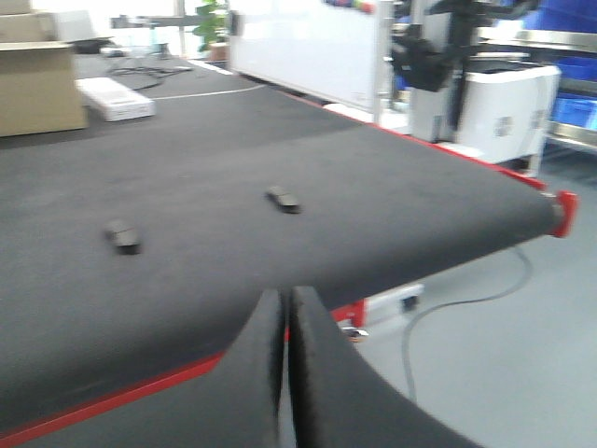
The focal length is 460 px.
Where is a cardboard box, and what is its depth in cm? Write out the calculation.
Position in the image: (40, 98)
Endpoints: (40, 42), (43, 131)
Span in the image = sqrt((43 - 40)^2 + (131 - 42)^2) = 89 px
Real span ≈ 24.6 cm
Depth = focal length * real span / span in the image = 460 * 24.6 / 89 = 127.1 cm
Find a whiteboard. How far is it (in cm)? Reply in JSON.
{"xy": [313, 47], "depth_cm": 163.1}
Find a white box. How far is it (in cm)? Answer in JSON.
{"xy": [118, 103], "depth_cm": 146.2}
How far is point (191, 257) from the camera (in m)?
0.689
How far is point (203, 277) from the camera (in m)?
0.643
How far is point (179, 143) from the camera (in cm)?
121.3
